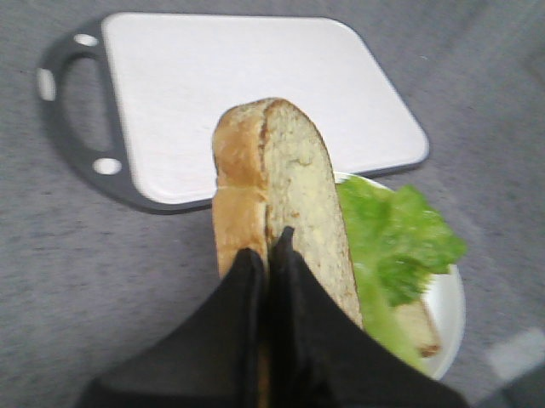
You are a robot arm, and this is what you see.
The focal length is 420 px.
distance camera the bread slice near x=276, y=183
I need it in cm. Somewhere near 13.6 centimetres.
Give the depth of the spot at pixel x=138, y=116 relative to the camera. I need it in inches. 14.1 inches.
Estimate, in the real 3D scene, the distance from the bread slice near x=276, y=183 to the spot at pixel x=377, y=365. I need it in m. Estimated: 0.078 metres.
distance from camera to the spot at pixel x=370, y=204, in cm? 33.3 centimetres from the camera.
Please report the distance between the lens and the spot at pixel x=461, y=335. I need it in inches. Estimated at 13.1 inches.
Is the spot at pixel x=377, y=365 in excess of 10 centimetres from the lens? No
